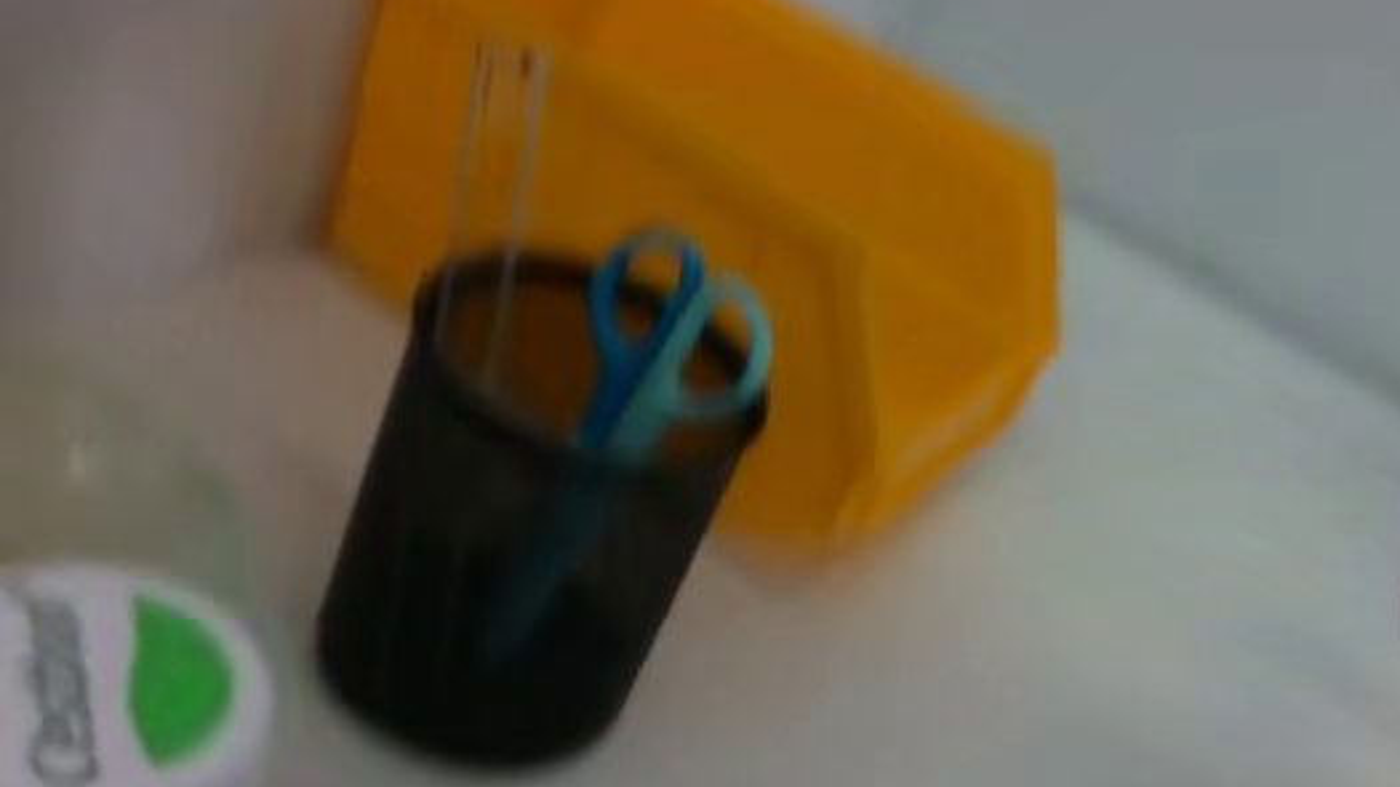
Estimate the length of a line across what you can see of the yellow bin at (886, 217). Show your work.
Actual size ≈ 24.3 cm
Edges: (373, 26), (1013, 417)
Apparent size = √((1013 - 373)² + (417 - 26)²) = 750 px
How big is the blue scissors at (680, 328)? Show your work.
Actual size ≈ 4.5 cm
Edges: (669, 430), (690, 239)
Apparent size = √((690 - 669)² + (430 - 239)²) = 192 px
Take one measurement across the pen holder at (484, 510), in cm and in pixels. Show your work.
Actual size ≈ 10.3 cm
Edges: (400, 736), (594, 350)
Apparent size = √((594 - 400)² + (736 - 350)²) = 432 px
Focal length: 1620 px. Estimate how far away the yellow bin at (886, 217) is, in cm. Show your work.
Depth = focal length × actual size / apparent size = 1620 × 24.3 / 750 = 52.5 cm
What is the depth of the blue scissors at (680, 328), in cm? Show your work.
Depth = focal length × actual size / apparent size = 1620 × 4.5 / 192 = 38.0 cm
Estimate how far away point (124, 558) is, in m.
0.394
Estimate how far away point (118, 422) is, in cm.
43.4
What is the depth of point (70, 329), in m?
0.459
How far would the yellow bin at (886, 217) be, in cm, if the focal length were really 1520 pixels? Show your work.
Depth = focal length × actual size / apparent size = 1520 × 24.3 / 750 = 49.2 cm
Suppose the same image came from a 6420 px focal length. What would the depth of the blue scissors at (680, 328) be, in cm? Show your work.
Depth = focal length × actual size / apparent size = 6420 × 4.5 / 192 = 150.5 cm
